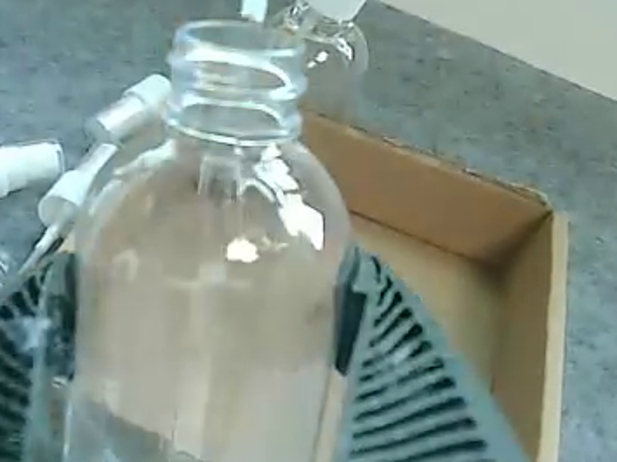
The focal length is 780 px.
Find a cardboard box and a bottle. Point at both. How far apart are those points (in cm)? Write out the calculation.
Cardboard box: pixel (475, 242), depth ~ 31.8 cm
Bottle: pixel (212, 242), depth ~ 10.2 cm
Gap across the image ~ 10.9 cm
Depth gap = 31.8 - 10.2 = 21.6 cm
Straight-line distance = sqrt(gap across the image**2 + depth gap**2) = sqrt(10.9**2 + 21.6**2) = 24.2 cm
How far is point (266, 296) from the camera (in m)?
0.104
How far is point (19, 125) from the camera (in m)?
0.342
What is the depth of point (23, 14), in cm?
40.8
